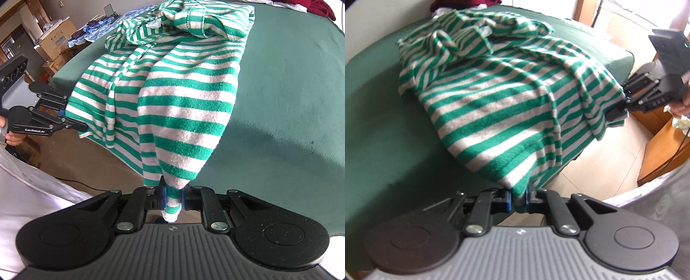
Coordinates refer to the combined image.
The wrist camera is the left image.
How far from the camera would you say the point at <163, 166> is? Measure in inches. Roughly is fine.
4 inches
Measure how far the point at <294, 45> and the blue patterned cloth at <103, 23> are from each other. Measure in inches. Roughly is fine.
38 inches
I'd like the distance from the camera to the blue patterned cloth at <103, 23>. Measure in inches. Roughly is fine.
27 inches
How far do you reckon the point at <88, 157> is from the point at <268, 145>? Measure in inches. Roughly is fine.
47 inches
